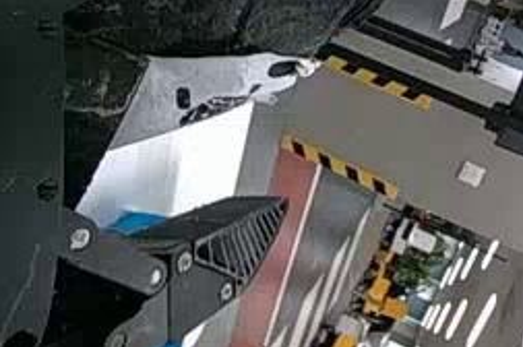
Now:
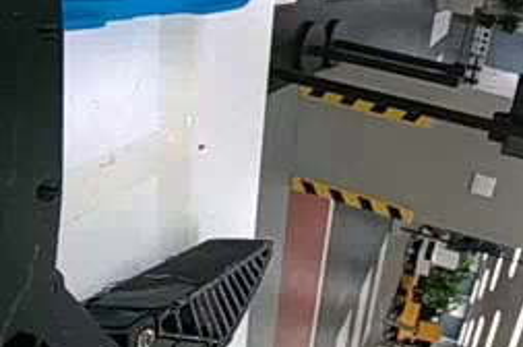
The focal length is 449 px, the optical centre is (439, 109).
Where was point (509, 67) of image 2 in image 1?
[515, 62]
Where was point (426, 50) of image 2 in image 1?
[436, 32]
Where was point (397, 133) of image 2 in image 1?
[395, 108]
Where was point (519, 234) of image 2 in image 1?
[500, 228]
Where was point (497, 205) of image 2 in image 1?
[482, 195]
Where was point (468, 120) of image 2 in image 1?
[467, 106]
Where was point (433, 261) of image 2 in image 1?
[409, 241]
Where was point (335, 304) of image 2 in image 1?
[307, 268]
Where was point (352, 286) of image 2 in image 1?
[326, 252]
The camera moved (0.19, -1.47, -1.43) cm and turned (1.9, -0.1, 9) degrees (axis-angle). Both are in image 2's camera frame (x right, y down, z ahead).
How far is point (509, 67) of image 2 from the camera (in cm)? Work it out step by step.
Match in image 1: (515, 62)
Lens distortion: small
With the camera's turn undone = (515, 62) rotated by (-1.9, 0.1, -9) degrees = (508, 66)
Parallax in x = 508 - 509 = -1 px, too small to triangulate
Depth: about 1188.2 cm
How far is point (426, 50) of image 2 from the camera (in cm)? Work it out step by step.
Match in image 1: (436, 32)
Lens distortion: small
With the camera's turn undone = (436, 32) rotated by (-1.9, 0.1, -9) degrees = (426, 49)
Parallax in y = 49 - 50 = -1 px, too small to triangulate
Depth: about 609.5 cm
